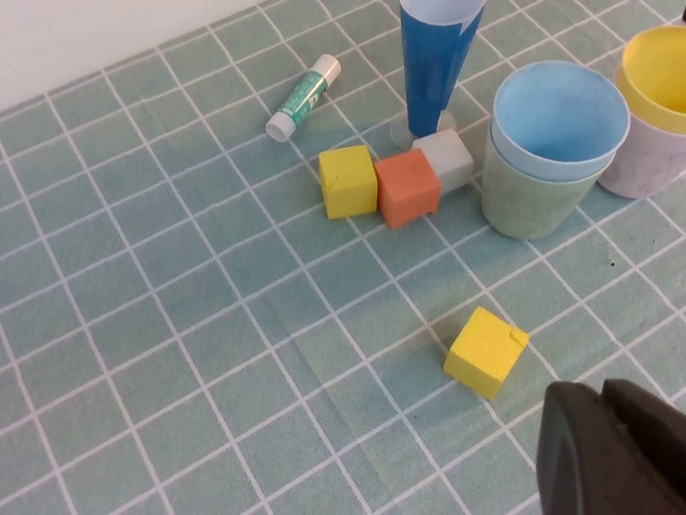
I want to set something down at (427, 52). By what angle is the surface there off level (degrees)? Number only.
80

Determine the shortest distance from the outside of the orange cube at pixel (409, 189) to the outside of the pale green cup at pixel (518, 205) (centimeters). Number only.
2.5

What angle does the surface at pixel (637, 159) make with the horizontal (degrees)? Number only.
77

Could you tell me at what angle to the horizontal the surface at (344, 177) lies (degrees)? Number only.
4

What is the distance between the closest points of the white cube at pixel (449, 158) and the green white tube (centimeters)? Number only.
8.8

